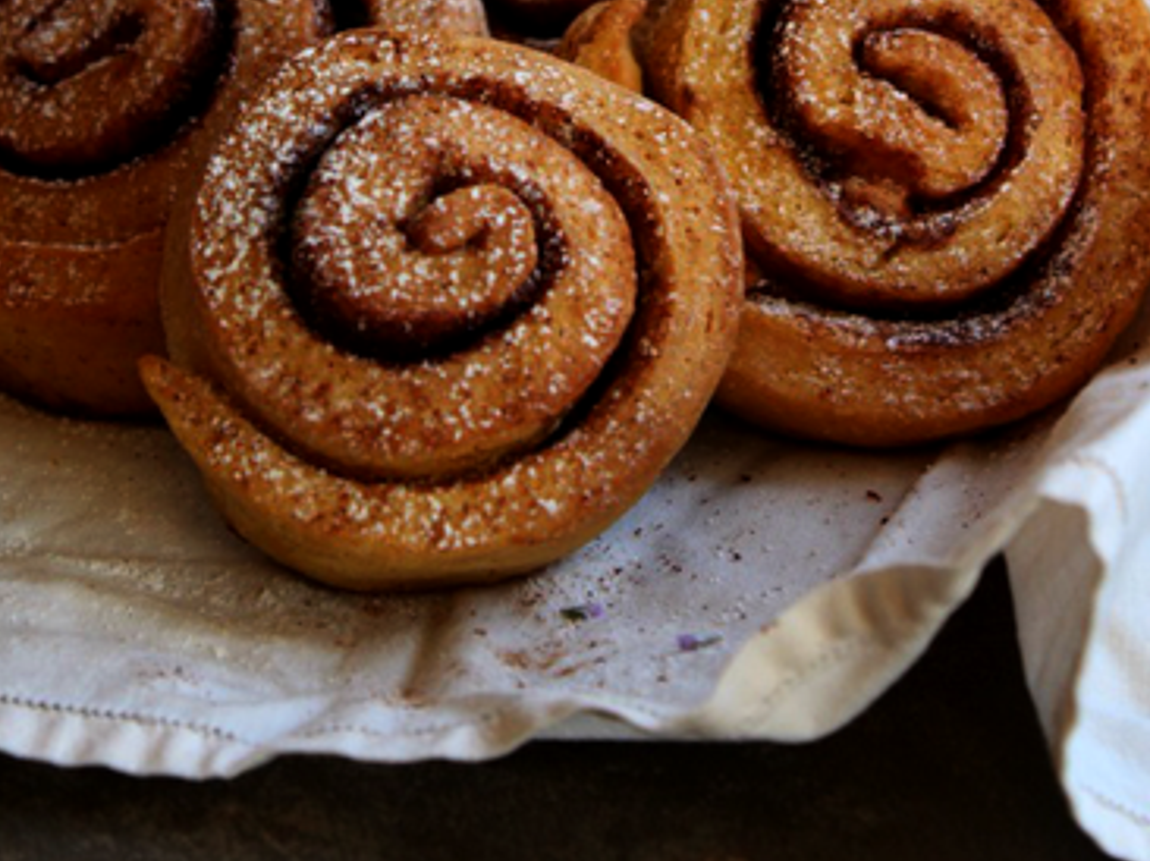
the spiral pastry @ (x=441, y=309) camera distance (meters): 0.518
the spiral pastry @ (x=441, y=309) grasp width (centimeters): 8.6
